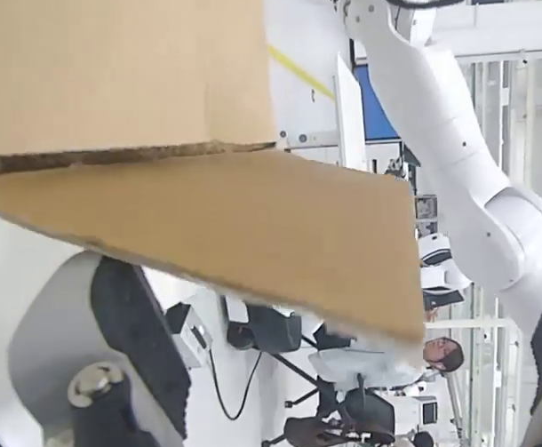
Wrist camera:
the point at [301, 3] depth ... 387.0cm.
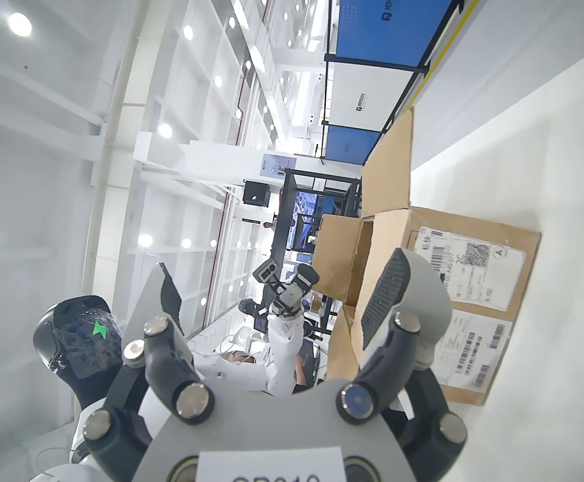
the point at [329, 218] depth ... 63.5cm.
